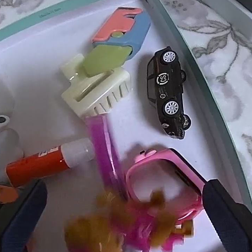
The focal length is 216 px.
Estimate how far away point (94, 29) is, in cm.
22.6
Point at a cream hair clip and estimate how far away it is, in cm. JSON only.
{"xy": [95, 91], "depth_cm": 16.1}
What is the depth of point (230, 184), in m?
0.15
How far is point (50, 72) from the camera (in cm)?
21.4
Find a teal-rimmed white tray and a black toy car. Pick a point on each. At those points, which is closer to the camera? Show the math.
Teal-rimmed white tray: at (56, 9), depth ≈ 22.1 cm
Black toy car: at (167, 93), depth ≈ 15.2 cm
Depths: 15.2 < 22.1
Closer to the camera: black toy car
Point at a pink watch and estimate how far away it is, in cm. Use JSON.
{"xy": [171, 174], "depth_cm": 16.1}
